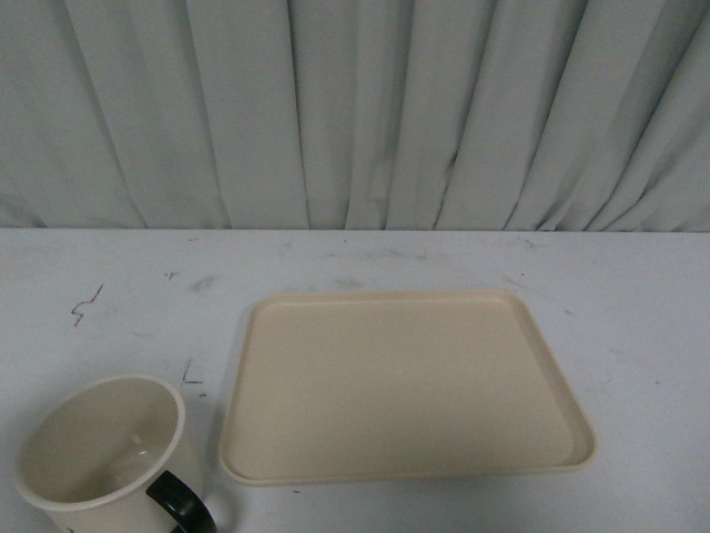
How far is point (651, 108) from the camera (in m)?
0.518
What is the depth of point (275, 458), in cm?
34.8
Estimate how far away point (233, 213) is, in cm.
60.1
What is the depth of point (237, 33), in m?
0.437
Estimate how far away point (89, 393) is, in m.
0.287
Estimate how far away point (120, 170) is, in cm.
55.2
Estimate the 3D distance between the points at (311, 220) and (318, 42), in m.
0.230
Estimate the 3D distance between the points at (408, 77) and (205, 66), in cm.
22.0
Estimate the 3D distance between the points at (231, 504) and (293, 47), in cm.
44.4
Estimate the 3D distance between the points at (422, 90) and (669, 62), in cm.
28.4
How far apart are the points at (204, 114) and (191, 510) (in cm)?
41.6
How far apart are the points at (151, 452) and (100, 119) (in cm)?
40.1
